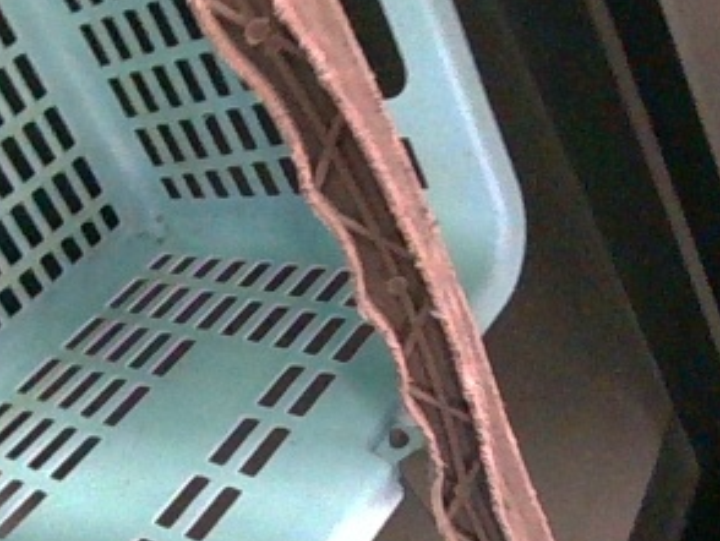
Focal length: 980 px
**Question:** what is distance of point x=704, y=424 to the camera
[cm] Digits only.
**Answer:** 101.2

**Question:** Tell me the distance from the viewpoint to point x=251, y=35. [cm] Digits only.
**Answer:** 13.0

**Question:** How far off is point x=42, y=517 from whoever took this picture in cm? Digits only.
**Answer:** 34.3

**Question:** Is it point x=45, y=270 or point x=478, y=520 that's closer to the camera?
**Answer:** point x=478, y=520

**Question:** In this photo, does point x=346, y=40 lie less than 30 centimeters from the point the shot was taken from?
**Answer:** Yes.

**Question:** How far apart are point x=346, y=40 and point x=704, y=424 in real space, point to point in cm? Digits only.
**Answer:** 96.3

